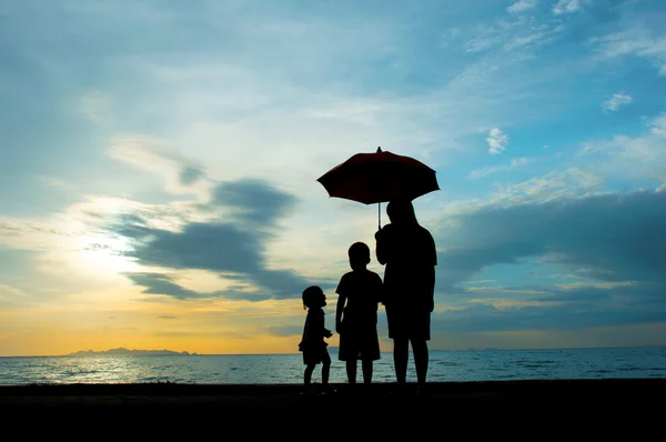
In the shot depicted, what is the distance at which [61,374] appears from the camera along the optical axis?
212ft

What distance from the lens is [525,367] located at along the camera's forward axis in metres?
69.4

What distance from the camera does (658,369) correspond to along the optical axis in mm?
50688

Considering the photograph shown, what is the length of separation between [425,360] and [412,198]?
8.18ft

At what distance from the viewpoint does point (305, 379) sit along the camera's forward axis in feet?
27.3

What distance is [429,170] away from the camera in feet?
24.4

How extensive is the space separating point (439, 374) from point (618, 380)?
44270 mm

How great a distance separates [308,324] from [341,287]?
1864 millimetres

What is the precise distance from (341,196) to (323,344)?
2479 mm

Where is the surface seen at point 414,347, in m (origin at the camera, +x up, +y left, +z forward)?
(-1.46, -0.95, 6.23)

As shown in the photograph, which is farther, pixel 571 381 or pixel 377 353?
pixel 571 381

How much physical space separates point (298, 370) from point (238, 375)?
16942 millimetres

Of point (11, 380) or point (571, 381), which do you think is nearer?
point (571, 381)

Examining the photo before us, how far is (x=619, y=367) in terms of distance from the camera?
6191 centimetres

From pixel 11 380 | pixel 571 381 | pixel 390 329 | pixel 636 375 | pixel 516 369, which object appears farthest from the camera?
pixel 516 369

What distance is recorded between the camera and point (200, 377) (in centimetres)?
5694

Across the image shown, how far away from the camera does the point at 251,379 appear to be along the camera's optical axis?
169 feet

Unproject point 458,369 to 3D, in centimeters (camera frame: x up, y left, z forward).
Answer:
(-1839, -1564, 6662)

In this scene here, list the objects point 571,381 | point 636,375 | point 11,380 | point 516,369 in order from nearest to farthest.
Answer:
point 571,381
point 636,375
point 11,380
point 516,369

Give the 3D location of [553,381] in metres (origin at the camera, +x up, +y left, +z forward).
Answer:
(-2.76, -3.79, 9.24)

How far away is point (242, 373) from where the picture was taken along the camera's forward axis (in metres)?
71.5

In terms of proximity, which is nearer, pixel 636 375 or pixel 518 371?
pixel 636 375

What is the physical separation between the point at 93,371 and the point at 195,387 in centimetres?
8052
